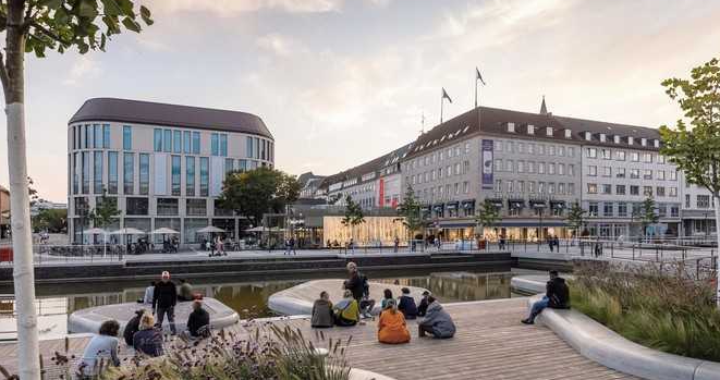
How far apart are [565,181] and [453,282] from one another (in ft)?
166

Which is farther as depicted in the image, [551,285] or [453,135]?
[453,135]

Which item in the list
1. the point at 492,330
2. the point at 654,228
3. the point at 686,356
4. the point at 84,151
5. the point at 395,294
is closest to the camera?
the point at 686,356

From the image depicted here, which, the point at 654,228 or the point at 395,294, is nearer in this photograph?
the point at 395,294

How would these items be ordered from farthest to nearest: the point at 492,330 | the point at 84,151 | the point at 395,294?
the point at 84,151, the point at 395,294, the point at 492,330

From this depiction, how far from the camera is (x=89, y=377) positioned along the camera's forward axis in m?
4.80

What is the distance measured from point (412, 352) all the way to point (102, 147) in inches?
2583

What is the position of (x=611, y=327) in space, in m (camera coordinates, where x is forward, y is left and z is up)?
(9.63, -5.18, -2.84)

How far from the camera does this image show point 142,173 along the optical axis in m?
63.7

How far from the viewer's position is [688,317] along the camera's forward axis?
315 inches

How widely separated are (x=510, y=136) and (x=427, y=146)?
15.6 m

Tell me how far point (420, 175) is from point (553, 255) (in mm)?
44122

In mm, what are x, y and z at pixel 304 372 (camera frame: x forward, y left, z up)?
(5134, 645, -2109)

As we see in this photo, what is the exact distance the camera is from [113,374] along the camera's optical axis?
4972mm

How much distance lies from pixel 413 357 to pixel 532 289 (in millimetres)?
16218

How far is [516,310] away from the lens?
13.5 m

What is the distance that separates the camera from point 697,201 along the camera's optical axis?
82.0 m

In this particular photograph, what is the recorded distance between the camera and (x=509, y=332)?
1033 cm

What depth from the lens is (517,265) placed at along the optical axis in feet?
129

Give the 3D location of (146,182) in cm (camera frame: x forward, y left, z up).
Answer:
(6386, 3107, 110)

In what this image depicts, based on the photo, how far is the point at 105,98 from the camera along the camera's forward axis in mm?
64669

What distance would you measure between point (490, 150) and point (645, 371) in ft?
198

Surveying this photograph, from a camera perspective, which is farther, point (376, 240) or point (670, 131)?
point (376, 240)
